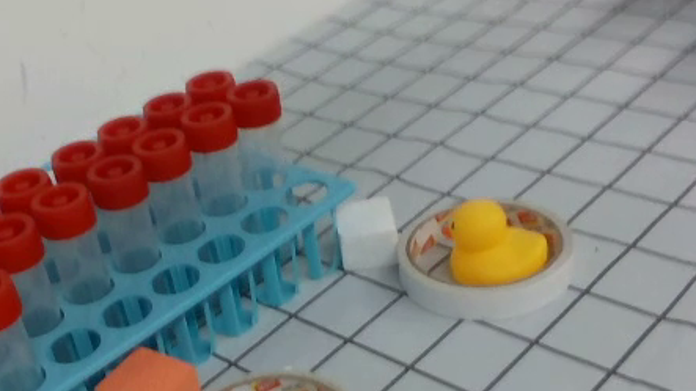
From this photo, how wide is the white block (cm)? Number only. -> 3.1
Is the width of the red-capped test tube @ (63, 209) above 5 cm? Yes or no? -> No
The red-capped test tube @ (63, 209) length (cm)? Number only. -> 5.9
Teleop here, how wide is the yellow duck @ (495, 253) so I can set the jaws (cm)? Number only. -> 4.7
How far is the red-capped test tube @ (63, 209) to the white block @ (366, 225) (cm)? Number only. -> 18.2
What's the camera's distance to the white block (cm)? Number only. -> 54.3
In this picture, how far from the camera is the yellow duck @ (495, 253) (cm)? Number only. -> 50.2
